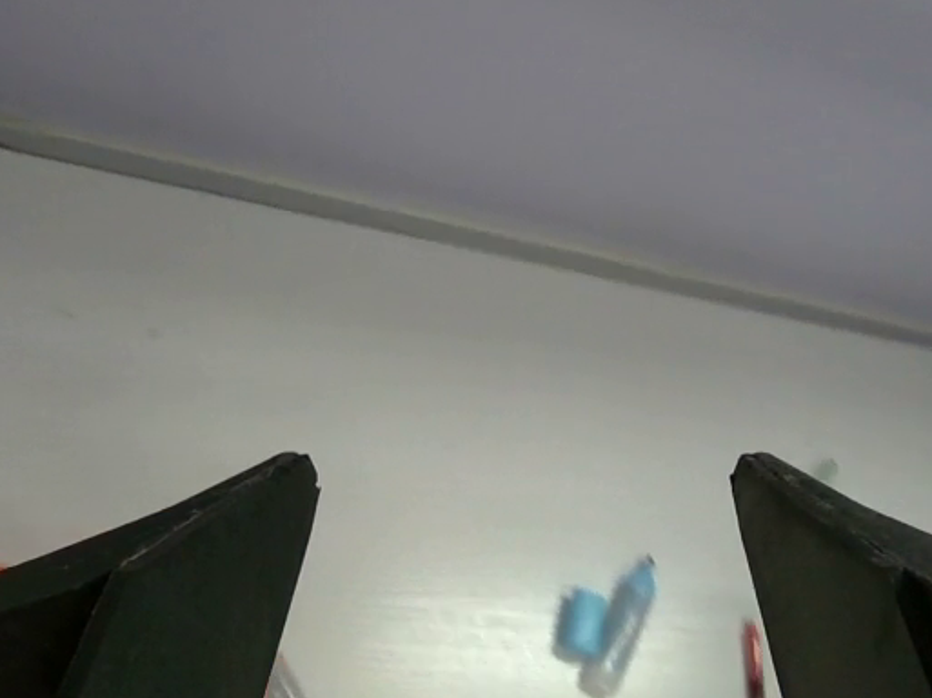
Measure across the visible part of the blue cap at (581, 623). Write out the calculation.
True size ≈ 4.2 cm
Edge pixels: (577, 657), (586, 590)
Apparent size = √((586 - 577)² + (657 - 590)²) = 68 px
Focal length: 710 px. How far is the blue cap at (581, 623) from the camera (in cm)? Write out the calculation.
Depth = focal length × true size / apparent size = 710 × 4.2 / 68 = 43.9 cm
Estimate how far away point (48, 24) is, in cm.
49.0
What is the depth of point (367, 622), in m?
0.431
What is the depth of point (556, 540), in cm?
50.3
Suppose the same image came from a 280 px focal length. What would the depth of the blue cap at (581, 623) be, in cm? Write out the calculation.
Depth = focal length × true size / apparent size = 280 × 4.2 / 68 = 17.3 cm
